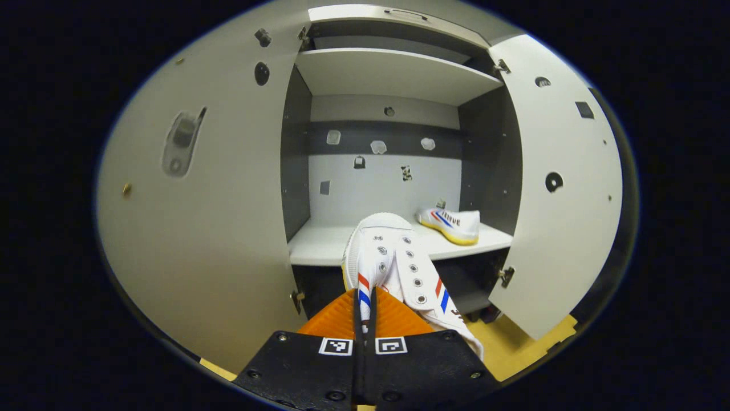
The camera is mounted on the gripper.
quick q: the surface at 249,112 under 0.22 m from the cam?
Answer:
yes
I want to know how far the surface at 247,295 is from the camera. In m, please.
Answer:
The camera is 0.139 m from the surface at 247,295.
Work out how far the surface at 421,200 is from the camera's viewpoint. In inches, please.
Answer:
21.4 in or so.
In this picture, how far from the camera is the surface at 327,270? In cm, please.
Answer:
About 52.6 cm from the camera.
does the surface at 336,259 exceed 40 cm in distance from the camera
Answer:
no
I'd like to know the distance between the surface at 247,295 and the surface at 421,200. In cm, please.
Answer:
Close to 51.6 cm.
